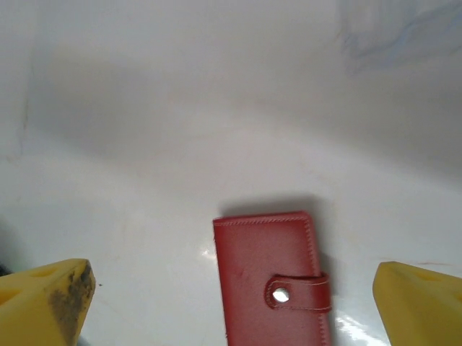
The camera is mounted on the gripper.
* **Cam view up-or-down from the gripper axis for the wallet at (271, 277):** down
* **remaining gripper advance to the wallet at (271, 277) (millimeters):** 72
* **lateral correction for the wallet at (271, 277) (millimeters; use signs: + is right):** 26
